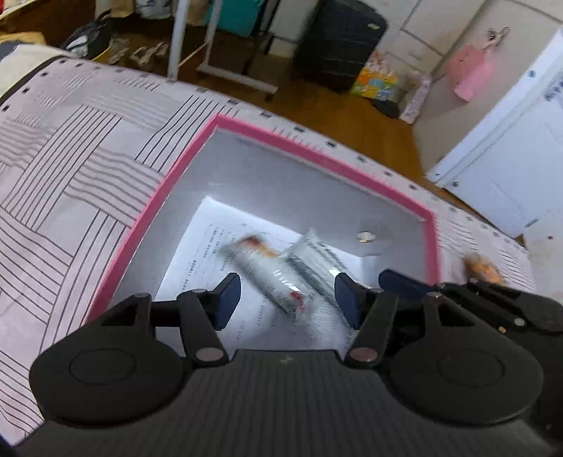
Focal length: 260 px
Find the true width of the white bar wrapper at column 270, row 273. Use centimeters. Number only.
3.4
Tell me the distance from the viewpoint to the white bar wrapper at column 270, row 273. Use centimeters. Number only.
22.0
